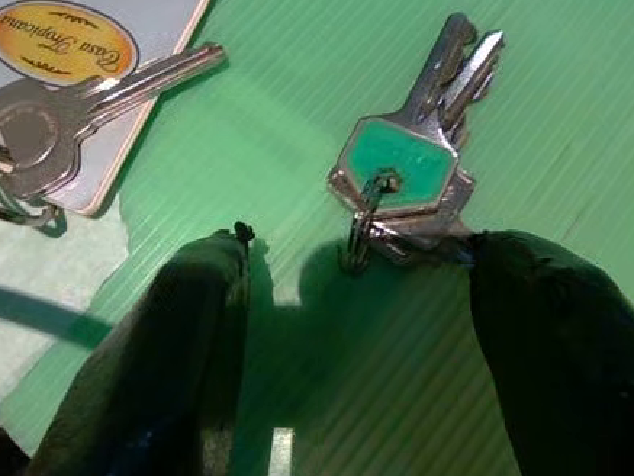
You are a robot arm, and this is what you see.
**Question:** I'd like the distance from the camera to point (244,362). (in m) Format: JSON
**Answer:** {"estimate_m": 0.111}

**Question:** Find the distance between the grey pass card near (77,26) and point (244,362). (in m) Format: JSON
**Answer:** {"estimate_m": 0.081}

**Question:** Does the grey pass card near (77,26) lie beyond 0.1m of the camera? Format: JSON
**Answer:** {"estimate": true}

**Question:** Tell me how far into the scene point (507,189) sits, measured from the camera. (in m) Format: JSON
**Answer:** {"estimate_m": 0.116}

**Question:** How far does point (334,257) lie from the point of view of this shot? (in m) Format: JSON
**Answer:** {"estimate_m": 0.115}

**Question:** Which is the more faraway one, point (235,250) or point (626,28)? Format: JSON
**Answer:** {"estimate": "point (626,28)"}

